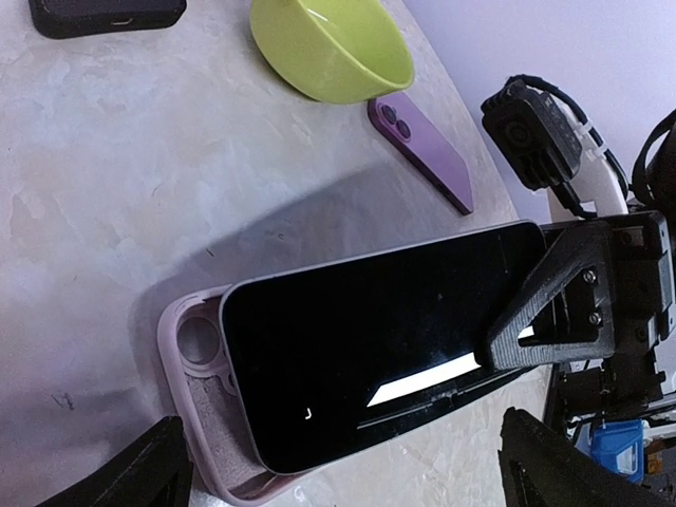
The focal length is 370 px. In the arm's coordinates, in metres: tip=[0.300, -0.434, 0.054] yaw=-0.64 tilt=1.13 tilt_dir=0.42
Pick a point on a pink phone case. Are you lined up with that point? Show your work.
Pink phone case: at (195, 400)
Going straight down, the gripper lands at: (290, 436)
Gap right in the image ≈ -0.024 m
Gap up in the image ≈ 0.011 m
Image right, in the arm's axes = (cos(yaw), sin(yaw)) = (cos(-0.64), sin(-0.64)) = (0.802, -0.597)
Image up, in the arm's axes = (-sin(yaw), cos(yaw)) = (0.597, 0.802)
Move = gap right × image right + gap up × image up = -0.024 × (0.802, -0.597) + 0.011 × (0.597, 0.802) = (-0.013, 0.023) m
Target = tip + move = (0.300, -0.434) + (-0.013, 0.023) = (0.287, -0.411) m
Distance to move = √((-0.013)² + 0.023²) = 0.026 m
Lined up (within 0.02 m)? 0.026 ≥ 0.02, so no
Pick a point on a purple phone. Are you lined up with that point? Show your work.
Purple phone: at (423, 147)
Going straight down, the gripper lands at: (290, 436)
Gap right in the image ≈ 0.136 m
Gap up in the image ≈ 0.212 m
Image right, in the arm's axes = (cos(yaw), sin(yaw)) = (cos(-0.64), sin(-0.64)) = (0.802, -0.597)
Image up, in the arm's axes = (-sin(yaw), cos(yaw)) = (0.597, 0.802)
Move = gap right × image right + gap up × image up = 0.136 × (0.802, -0.597) + 0.212 × (0.597, 0.802) = (0.236, 0.089) m
Target = tip + move = (0.300, -0.434) + (0.236, 0.089) = (0.536, -0.345) m
Distance to move = √(0.236² + 0.089²) = 0.252 m
Lined up (within 0.02 m)? 0.252 ≥ 0.02, so no
